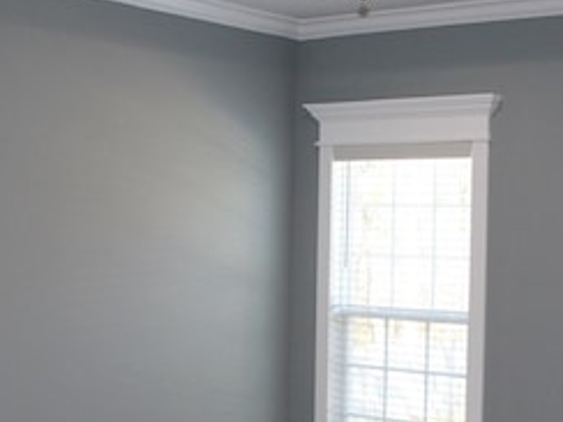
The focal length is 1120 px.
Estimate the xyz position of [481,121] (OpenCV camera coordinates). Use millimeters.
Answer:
(942, -425, 5259)

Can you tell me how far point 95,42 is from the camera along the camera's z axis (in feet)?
16.6

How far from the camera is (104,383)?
16.6 feet

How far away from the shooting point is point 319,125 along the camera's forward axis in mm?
5880

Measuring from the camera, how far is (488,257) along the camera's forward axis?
5.24m

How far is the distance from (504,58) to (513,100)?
0.67 ft

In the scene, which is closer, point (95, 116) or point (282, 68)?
point (95, 116)

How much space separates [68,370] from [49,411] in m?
0.19

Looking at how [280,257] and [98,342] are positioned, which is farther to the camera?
[280,257]

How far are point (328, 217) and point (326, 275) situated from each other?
0.99ft

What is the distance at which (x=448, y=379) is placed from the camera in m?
5.39

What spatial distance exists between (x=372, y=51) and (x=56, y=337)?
212 cm

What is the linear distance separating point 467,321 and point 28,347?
201cm

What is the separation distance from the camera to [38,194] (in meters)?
4.83

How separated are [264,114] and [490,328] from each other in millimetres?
1626

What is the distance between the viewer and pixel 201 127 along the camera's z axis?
5.52 m

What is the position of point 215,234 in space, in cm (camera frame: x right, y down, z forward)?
(-32, 12, 559)

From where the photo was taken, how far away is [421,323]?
18.1 ft

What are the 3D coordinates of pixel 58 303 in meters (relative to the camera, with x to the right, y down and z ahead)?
(-0.95, 0.40, 4.90)

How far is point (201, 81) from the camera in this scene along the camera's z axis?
552 cm
